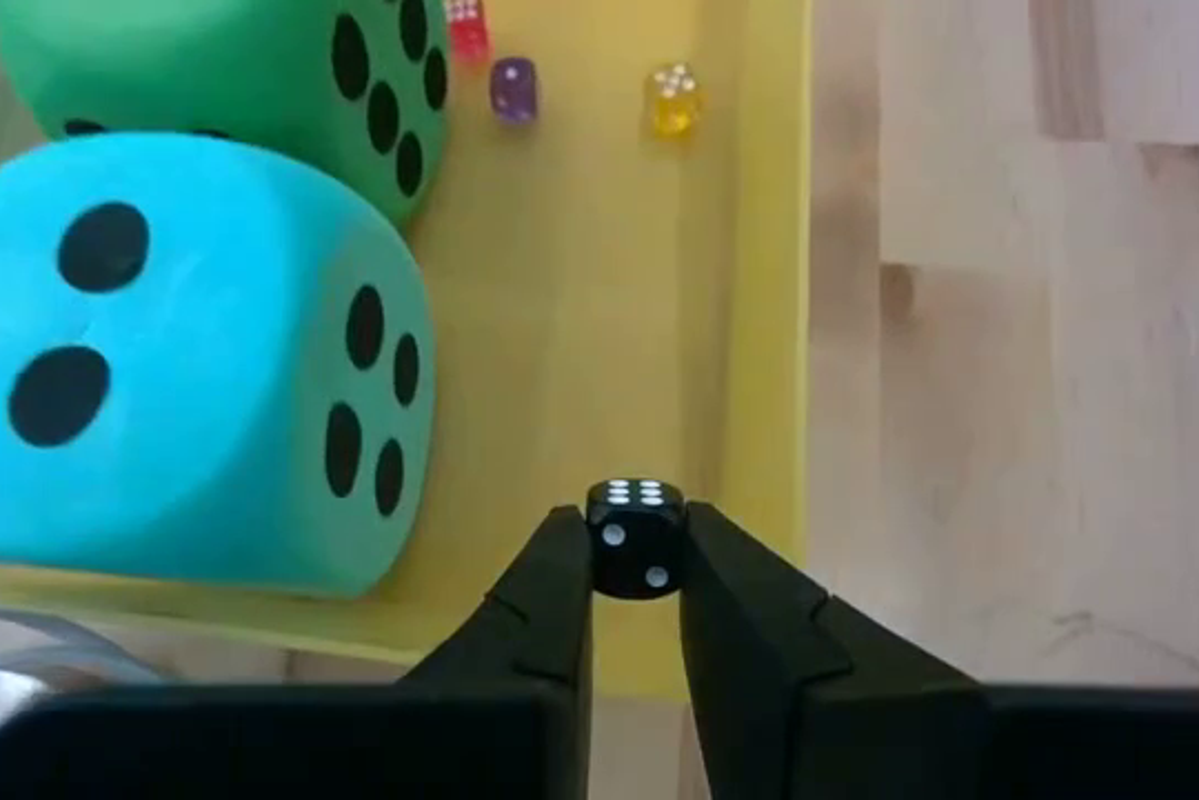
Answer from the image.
So if the yellow tray @ (607,243) were to go to where the green die @ (307,78) is, what's that move in the camera's left/right, up/down and forward/back?
A. right by 2.5 inches, down by 0.8 inches, back by 2.2 inches B. left by 2.5 inches, down by 0.8 inches, back by 2.2 inches C. right by 2.5 inches, up by 0.8 inches, back by 2.2 inches D. left by 2.5 inches, up by 0.8 inches, back by 2.2 inches
D.
Seen from the camera, does the yellow tray @ (607,243) have to move closer or farther to get over to the small black die @ (633,503)?
A. closer B. farther
A.
Which way, left or right, should the small black die @ (633,503) be dragged across the image to reach the green die @ (307,78)?
A. right B. left
B.
The small black die @ (633,503) won't move. To reach it, does the green die @ (307,78) go up or down in the image?
A. down B. up
A.
In terms of width, is the small black die @ (633,503) smaller than 0.9 inches?
A. Yes B. No
A.
